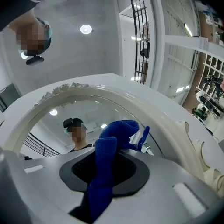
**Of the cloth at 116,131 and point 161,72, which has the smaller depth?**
The cloth at 116,131, it seems.

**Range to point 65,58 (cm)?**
Somewhere near 221.6 cm.

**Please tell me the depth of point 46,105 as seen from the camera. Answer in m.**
Roughly 0.241 m from the viewpoint.

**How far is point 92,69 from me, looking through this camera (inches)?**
Point 92,69 sits about 124.6 in away.

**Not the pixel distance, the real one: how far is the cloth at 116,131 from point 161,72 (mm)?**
2472 mm

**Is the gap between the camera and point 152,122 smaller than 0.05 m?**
No.

